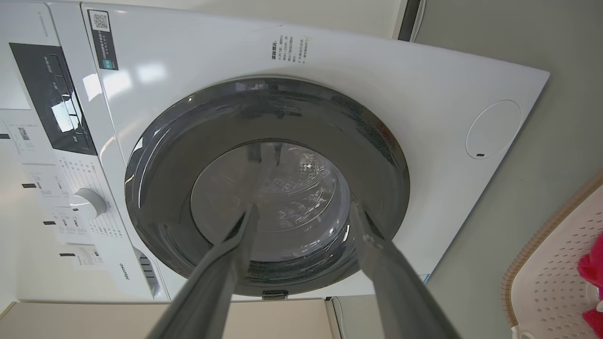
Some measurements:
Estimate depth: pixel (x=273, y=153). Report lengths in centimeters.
Roughly 37.9 centimeters from the viewpoint.
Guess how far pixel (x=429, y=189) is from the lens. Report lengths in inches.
The camera is 15.9 inches from pixel (x=429, y=189).
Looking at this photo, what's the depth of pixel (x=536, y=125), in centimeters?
Looks like 35.4 centimeters.
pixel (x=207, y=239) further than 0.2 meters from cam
Yes.
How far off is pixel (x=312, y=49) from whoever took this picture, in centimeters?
That's 27.3 centimeters.
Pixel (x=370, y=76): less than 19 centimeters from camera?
No.
